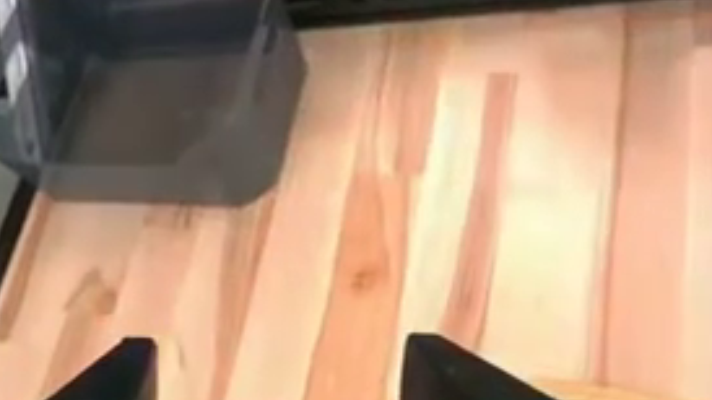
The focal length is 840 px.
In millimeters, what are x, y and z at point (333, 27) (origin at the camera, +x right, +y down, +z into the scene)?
(-17, -113, 567)

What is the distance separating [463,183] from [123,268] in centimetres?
21.3

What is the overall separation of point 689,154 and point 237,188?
0.239 meters

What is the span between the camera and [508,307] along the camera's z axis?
17.17 inches

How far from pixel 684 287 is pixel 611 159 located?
78mm

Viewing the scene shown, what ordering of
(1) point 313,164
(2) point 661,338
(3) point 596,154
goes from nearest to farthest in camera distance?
(2) point 661,338 < (3) point 596,154 < (1) point 313,164

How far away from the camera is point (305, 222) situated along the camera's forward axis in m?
0.497

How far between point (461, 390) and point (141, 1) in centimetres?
52.1

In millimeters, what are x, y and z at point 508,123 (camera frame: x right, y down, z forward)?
(81, -42, 492)

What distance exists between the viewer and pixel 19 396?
0.491 m

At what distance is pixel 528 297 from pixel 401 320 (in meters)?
0.064

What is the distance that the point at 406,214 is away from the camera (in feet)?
1.576

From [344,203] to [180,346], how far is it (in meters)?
0.125

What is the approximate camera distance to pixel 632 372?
15.89 inches

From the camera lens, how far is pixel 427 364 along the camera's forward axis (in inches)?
3.89

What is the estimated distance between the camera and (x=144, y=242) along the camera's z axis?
1.713 feet

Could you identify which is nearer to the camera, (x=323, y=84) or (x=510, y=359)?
(x=510, y=359)

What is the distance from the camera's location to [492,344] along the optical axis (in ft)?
1.408

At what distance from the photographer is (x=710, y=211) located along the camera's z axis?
1.423 feet

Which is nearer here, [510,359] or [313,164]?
[510,359]

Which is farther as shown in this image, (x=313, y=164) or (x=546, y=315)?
(x=313, y=164)

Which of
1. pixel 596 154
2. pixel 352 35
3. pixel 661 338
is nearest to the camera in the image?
pixel 661 338

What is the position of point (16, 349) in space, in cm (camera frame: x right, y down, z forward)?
(-21.5, 9.4, 50.8)
